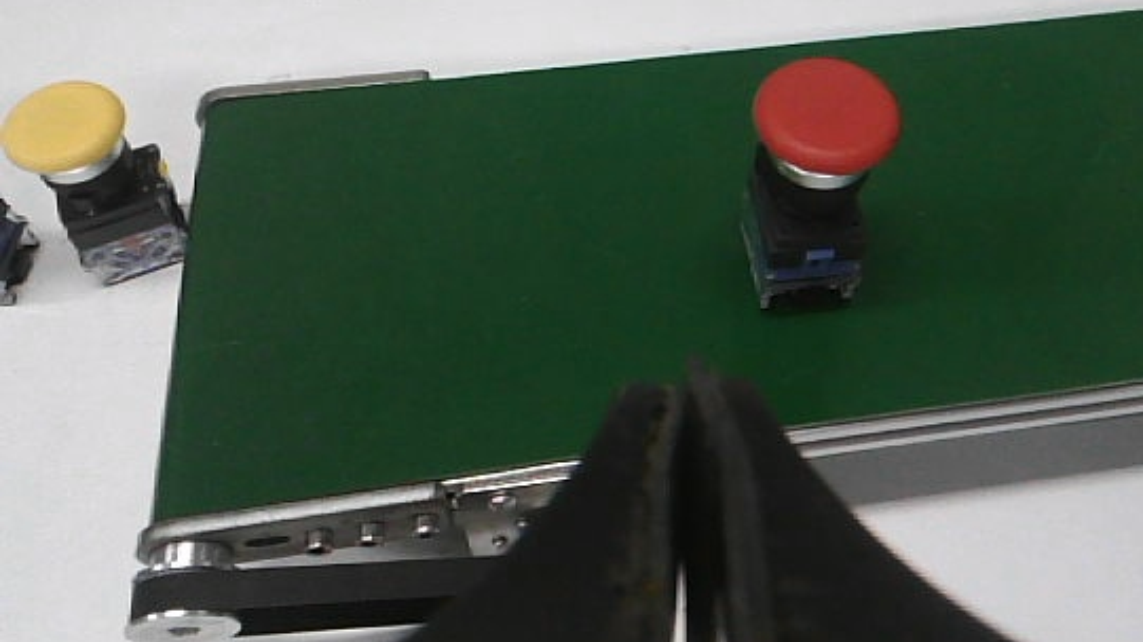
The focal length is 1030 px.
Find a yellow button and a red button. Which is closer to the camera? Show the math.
Yellow button: at (64, 127), depth ≈ 34.5 cm
Red button: at (829, 117), depth ≈ 26.4 cm
Compare the depths: 26.4 < 34.5
Closer: red button
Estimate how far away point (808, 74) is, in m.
0.272
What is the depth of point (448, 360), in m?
0.307
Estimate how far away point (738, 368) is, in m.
0.309
